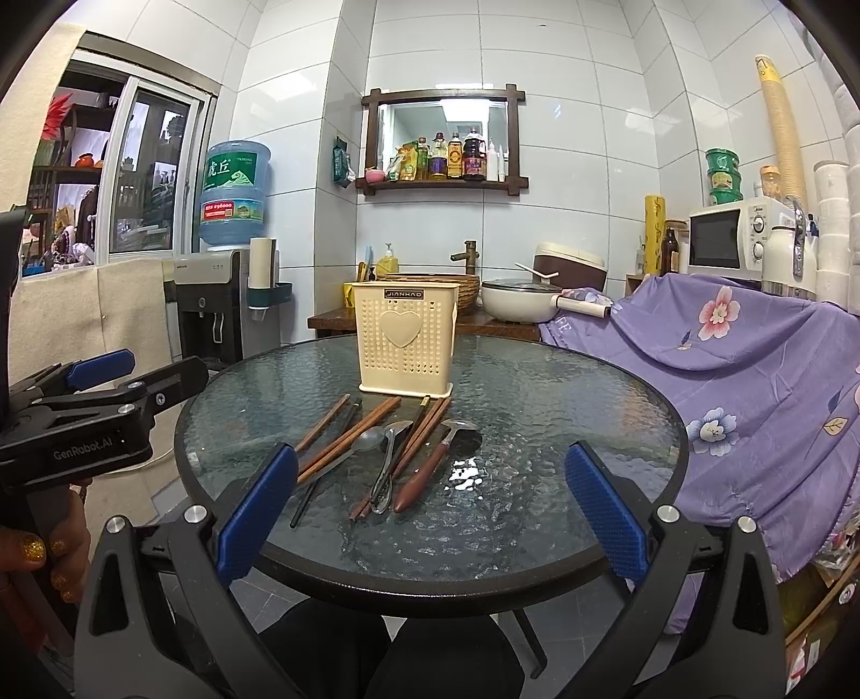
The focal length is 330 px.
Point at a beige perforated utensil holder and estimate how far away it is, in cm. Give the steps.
Pixel: (404, 321)
Edges: (357, 336), (452, 340)
Size in pixels = sqrt((452 - 357)^2 + (340 - 336)^2) = 95 px
Actual size: about 13.3 cm
Distance from the camera = focal length * actual size / size in pixels = 330 * 13.3 / 95 = 46.2 cm
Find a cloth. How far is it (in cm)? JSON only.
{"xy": [706, 362], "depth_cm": 59.3}
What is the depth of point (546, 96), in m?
1.170
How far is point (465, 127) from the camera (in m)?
1.293
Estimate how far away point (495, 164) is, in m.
1.237
